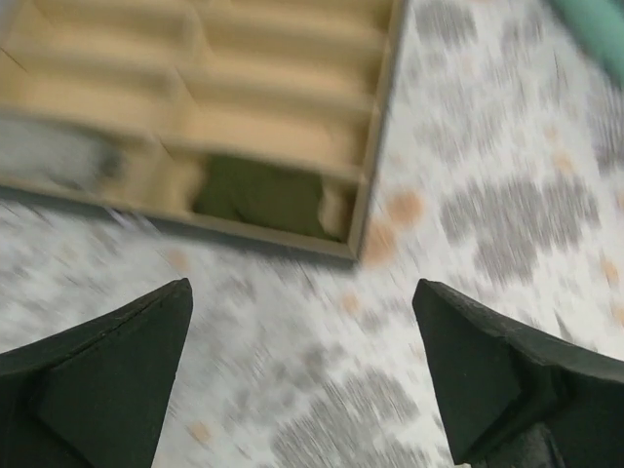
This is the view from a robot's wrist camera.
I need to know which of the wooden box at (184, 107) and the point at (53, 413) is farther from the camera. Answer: wooden box at (184, 107)
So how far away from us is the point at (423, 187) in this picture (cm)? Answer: 35.2
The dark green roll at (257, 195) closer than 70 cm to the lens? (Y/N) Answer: Y
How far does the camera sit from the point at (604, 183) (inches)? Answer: 13.8
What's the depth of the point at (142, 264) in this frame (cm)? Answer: 33.8
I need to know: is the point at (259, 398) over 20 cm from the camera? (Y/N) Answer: Y
